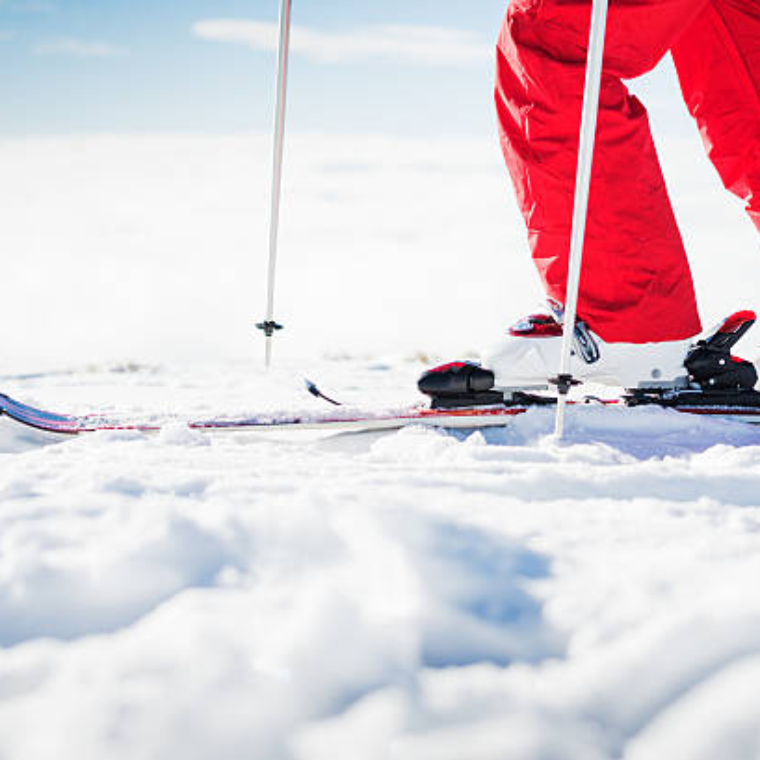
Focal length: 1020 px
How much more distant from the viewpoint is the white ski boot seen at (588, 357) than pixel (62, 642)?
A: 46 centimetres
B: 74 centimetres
B

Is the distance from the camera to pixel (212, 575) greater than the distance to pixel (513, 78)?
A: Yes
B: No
B

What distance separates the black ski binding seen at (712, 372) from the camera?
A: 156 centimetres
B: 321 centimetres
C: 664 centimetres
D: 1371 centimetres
A

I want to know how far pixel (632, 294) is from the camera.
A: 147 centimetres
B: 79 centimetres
A

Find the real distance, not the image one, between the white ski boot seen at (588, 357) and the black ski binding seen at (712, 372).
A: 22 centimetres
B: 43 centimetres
A

